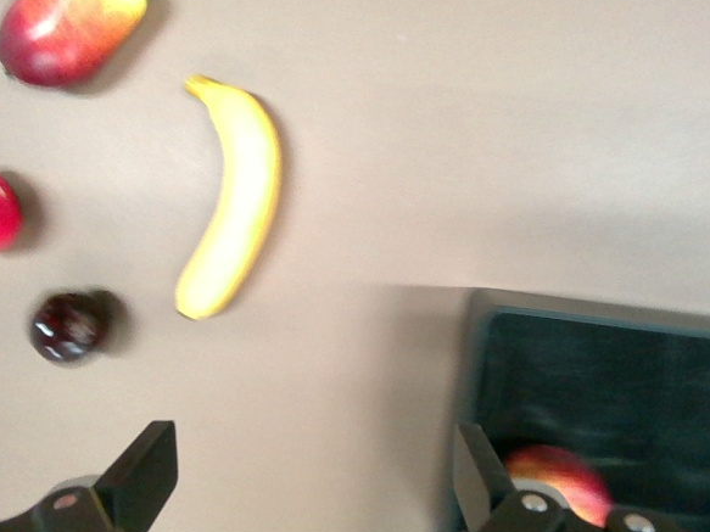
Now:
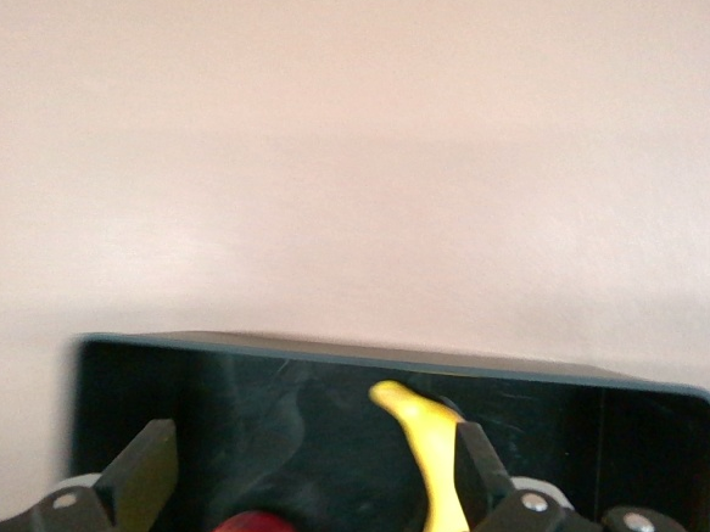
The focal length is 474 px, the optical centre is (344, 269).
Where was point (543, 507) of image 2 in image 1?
on the gripper
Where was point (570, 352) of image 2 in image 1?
out of view
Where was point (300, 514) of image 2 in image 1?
[577, 446]
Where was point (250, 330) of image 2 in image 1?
[547, 290]
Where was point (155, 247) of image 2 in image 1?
[458, 208]
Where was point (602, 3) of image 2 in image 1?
out of view
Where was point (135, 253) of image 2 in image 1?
[437, 213]
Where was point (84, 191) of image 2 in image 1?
[385, 149]
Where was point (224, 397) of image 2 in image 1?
[517, 348]
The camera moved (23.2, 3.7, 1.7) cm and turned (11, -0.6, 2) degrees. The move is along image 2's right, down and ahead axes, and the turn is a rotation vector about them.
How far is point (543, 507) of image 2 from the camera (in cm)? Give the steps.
In image 1: it moves with the camera, so can't triangulate
Depth ≈ 10.2 cm
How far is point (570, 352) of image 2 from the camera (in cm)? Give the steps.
In image 1: out of view, so can't triangulate
Depth ≈ 31.3 cm
